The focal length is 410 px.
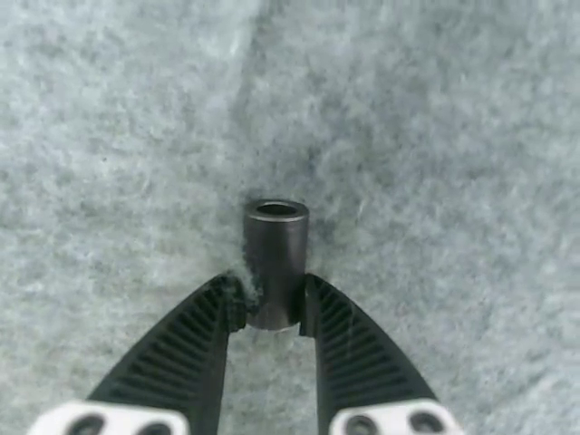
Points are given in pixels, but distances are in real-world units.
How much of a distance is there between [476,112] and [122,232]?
0.111 meters

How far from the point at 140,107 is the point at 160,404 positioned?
79mm

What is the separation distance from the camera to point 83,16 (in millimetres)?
110

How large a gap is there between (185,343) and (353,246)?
0.189 ft

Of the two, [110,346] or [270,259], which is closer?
[270,259]

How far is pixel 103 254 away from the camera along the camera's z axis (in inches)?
4.91

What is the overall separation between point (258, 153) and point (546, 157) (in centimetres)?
8.7

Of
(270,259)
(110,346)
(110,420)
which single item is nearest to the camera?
(110,420)

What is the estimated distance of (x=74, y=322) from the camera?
12.9 centimetres

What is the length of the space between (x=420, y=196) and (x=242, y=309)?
0.063 m

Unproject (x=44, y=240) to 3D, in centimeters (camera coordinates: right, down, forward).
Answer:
(-7.6, 0.7, 12.3)

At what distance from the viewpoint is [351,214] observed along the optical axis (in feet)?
0.409

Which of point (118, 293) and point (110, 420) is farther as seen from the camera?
point (118, 293)

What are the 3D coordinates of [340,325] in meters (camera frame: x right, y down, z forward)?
(0.010, 0.027, 0.102)

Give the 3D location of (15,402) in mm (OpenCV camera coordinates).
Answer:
(-94, 61, 135)

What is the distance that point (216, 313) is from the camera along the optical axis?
106 millimetres

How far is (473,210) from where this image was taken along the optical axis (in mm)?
126

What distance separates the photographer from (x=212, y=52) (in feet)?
0.371

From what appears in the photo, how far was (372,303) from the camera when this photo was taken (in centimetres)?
13.2

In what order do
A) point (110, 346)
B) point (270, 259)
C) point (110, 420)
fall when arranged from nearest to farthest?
point (110, 420) → point (270, 259) → point (110, 346)

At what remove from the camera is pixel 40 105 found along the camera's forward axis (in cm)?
11.5

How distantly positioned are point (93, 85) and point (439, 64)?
9.7 centimetres
